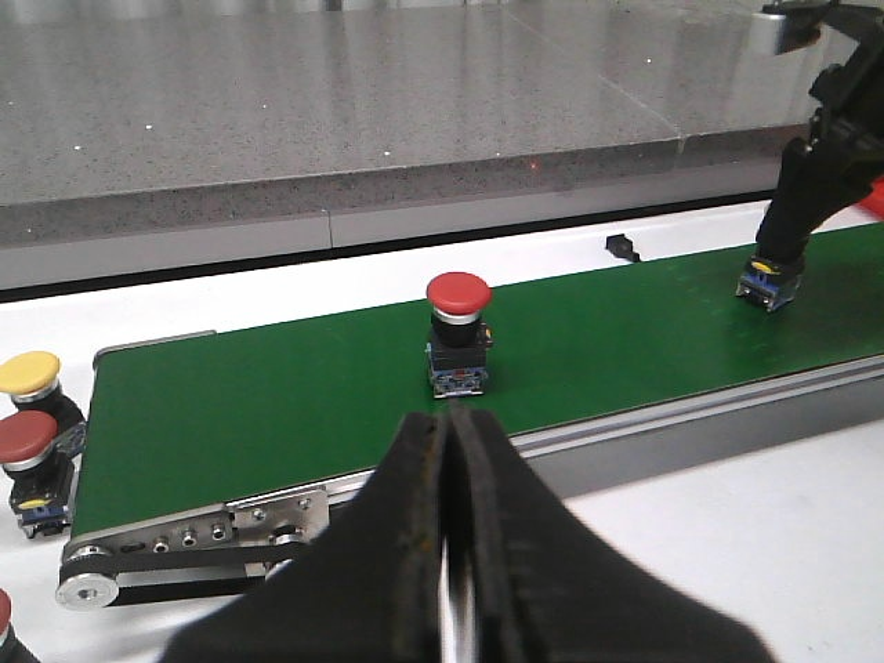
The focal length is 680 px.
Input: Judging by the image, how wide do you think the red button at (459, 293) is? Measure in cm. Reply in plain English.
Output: I'd say 4 cm.
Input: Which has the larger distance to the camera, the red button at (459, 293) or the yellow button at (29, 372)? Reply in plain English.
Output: The yellow button is the farther one.
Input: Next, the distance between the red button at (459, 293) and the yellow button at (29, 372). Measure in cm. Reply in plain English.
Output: It's about 28 cm.
